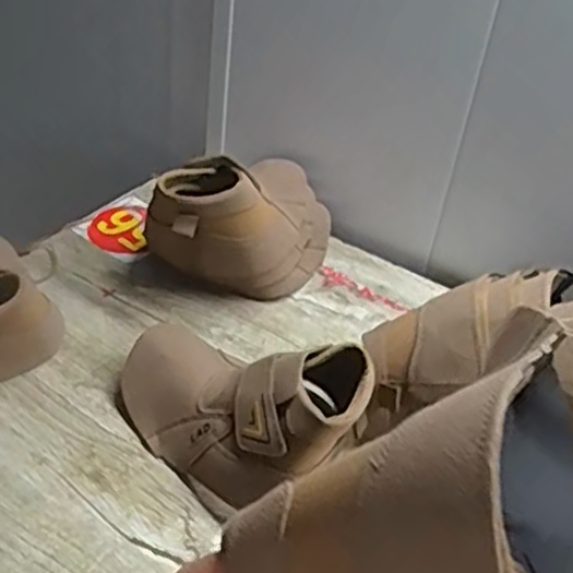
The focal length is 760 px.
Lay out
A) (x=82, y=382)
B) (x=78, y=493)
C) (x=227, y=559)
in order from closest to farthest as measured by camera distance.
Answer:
(x=227, y=559) < (x=78, y=493) < (x=82, y=382)

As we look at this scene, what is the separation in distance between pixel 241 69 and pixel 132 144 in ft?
2.934

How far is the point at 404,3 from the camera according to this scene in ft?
2.680

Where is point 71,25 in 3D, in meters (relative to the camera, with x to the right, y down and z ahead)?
(-0.467, -0.567, 1.620)

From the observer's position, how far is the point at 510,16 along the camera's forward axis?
75.3 centimetres

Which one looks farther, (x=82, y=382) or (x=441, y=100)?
(x=441, y=100)

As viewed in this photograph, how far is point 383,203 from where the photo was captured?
928 mm

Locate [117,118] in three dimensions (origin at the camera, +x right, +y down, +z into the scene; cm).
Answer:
(-39.9, -39.6, 176.3)

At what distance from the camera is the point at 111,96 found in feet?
5.685

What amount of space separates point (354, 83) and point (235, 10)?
17.4cm

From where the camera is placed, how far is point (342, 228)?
3.189 feet

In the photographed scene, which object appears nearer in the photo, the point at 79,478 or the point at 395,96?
the point at 79,478

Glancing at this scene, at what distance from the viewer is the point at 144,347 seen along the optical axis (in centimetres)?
68.3

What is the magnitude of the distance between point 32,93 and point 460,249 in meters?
1.261

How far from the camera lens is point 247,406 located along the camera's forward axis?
604mm

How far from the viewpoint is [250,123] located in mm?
985

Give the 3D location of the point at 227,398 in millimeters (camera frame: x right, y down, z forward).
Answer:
(-49, 94, 629)

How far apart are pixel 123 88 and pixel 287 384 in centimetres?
130.4

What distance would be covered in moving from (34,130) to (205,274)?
1.215 metres

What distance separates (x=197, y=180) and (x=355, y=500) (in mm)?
549

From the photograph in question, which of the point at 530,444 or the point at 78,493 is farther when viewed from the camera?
the point at 78,493

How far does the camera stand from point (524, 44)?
0.770 meters

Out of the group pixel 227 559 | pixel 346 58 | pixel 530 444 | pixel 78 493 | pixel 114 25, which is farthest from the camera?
pixel 114 25
